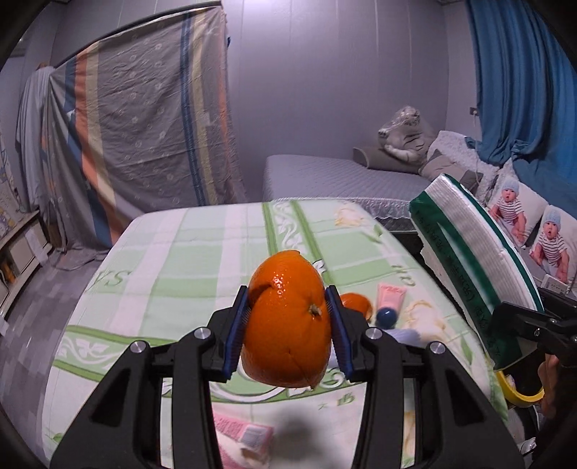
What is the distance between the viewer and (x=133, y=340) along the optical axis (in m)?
0.24

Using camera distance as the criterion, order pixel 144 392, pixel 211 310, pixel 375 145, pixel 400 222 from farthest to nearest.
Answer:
pixel 375 145
pixel 400 222
pixel 211 310
pixel 144 392

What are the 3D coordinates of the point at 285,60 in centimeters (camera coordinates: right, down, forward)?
(-2.4, -138.2, 136.3)

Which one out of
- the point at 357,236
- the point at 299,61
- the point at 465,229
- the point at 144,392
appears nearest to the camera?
the point at 144,392

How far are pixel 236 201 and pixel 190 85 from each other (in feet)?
2.68

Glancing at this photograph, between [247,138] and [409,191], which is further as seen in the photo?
[247,138]

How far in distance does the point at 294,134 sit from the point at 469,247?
1809 mm

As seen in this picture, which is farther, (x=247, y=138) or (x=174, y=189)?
(x=247, y=138)

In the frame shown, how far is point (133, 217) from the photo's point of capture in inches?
49.55

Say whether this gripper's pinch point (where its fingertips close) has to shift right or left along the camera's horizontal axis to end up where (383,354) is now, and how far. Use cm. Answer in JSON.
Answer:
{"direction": "right", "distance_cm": 3.3}

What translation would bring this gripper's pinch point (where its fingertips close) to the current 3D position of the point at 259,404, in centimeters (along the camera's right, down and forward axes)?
(-3.3, 15.5, 6.3)

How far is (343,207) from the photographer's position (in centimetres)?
61.4

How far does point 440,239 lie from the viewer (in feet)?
0.45

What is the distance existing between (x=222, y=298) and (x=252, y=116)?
64.69 inches

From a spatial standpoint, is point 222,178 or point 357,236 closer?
point 357,236

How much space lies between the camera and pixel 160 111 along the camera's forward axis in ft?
3.27

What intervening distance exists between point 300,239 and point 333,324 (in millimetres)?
388

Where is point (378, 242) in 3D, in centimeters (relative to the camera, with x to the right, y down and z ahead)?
(20.1, 1.8, 46.7)

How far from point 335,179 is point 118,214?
1.50m

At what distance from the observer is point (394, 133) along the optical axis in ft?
5.14

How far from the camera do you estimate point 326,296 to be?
0.11m

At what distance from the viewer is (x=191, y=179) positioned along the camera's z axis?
4.093 feet

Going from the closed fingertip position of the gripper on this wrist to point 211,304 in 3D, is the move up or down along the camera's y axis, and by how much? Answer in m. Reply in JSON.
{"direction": "down", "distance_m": 0.075}

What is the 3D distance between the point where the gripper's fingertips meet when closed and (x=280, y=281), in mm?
32

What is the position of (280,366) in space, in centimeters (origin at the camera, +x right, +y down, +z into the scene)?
(-0.4, 5.8, 8.5)

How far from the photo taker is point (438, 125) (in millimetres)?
1781

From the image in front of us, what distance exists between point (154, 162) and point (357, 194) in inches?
47.78
